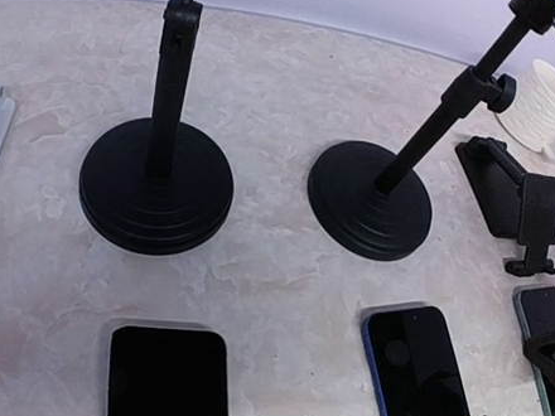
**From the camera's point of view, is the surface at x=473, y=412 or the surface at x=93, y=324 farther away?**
The surface at x=473, y=412, it's more distant.

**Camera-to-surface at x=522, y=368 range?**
It's about 32.8 centimeters away.

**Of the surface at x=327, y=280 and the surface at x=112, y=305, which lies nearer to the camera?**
Looks like the surface at x=112, y=305.

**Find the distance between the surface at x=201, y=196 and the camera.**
It's 30.7 centimeters away.

